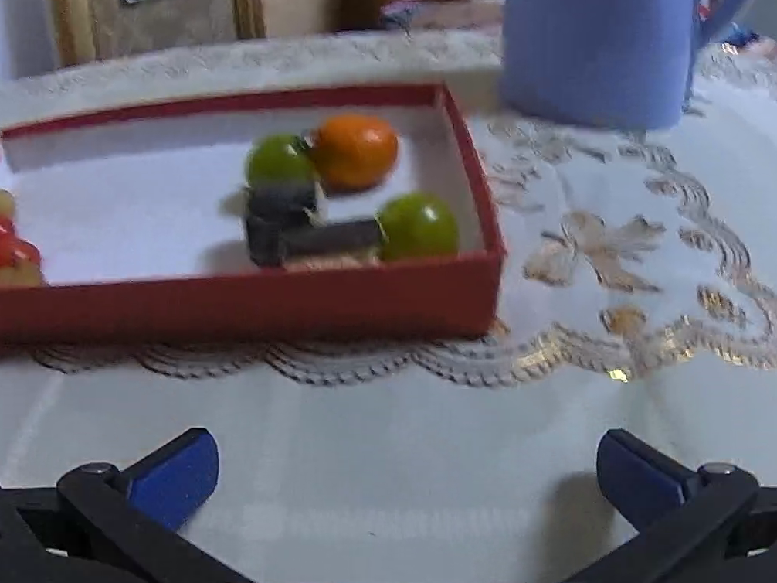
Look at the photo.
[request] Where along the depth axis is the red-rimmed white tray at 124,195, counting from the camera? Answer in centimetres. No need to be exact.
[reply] around 30 cm
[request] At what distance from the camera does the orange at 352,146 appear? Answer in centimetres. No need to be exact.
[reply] around 27 cm
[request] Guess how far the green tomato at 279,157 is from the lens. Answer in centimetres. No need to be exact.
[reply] around 26 cm
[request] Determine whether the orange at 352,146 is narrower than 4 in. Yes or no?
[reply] yes
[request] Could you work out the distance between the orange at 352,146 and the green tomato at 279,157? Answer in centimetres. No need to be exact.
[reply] around 4 cm
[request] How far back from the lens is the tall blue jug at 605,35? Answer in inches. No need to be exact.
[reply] around 14 in
